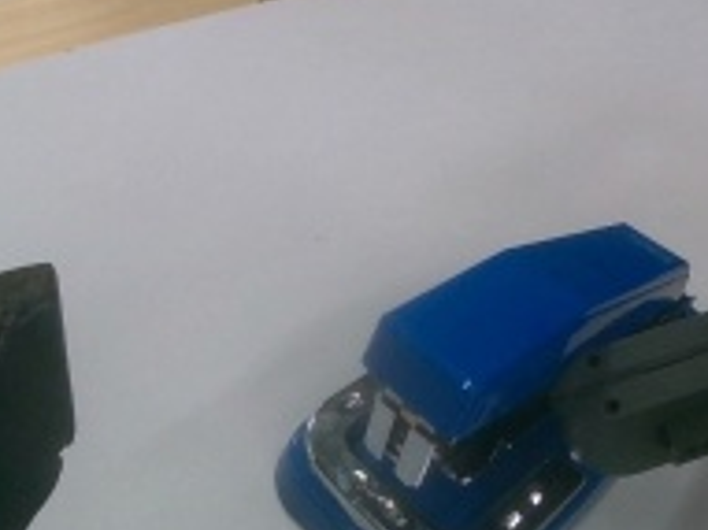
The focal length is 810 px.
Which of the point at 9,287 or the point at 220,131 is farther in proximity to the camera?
the point at 220,131

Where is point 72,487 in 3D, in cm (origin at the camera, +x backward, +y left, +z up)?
(-17.8, 6.2, -4.9)

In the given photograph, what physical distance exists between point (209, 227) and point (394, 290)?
6.1 centimetres

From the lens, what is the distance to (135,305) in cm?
22.1

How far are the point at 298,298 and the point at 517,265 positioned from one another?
0.271 feet

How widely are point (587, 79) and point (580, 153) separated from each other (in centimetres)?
6.9

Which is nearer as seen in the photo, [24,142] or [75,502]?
[75,502]

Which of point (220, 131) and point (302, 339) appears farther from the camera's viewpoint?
point (220, 131)

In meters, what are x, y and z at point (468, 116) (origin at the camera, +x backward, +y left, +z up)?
(-0.330, -0.047, 0.061)

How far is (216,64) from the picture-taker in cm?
32.6

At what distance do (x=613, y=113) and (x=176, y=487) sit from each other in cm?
25.7

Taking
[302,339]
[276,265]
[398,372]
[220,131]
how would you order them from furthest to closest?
[220,131]
[276,265]
[302,339]
[398,372]

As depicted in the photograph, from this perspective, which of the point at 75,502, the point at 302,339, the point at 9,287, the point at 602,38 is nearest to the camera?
the point at 9,287

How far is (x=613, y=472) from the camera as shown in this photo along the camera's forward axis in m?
0.159

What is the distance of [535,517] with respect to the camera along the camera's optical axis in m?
0.173

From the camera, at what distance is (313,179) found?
10.98 inches

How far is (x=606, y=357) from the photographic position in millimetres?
167

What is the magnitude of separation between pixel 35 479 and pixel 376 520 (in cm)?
10.0

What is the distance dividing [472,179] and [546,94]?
3.38 inches

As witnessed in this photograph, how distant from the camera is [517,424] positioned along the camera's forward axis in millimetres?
177

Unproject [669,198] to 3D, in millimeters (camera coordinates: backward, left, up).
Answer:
(-307, -121, 26)

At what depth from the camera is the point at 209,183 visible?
267 mm

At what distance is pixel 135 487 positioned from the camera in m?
0.180
